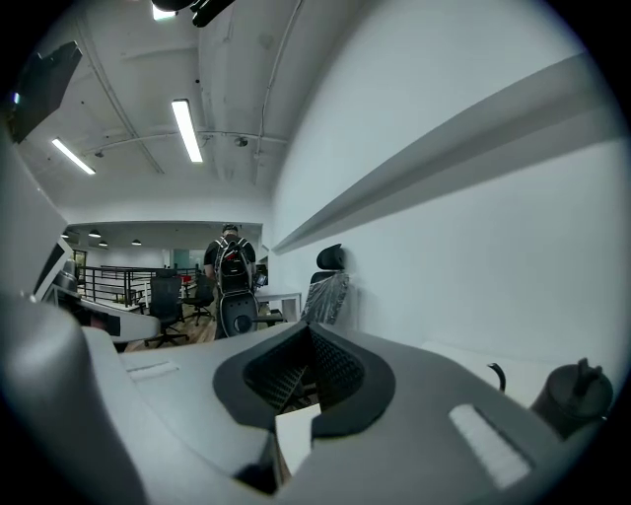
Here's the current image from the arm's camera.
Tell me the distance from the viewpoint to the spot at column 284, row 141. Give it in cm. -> 210.0 centimeters
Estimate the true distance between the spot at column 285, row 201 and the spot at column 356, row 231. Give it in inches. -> 57.5 inches
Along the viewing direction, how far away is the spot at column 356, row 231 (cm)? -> 96.2 centimeters
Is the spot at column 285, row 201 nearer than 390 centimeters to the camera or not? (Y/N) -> Y
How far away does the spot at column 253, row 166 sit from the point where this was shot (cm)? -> 283.3 centimeters
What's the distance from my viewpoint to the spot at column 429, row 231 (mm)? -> 523 millimeters
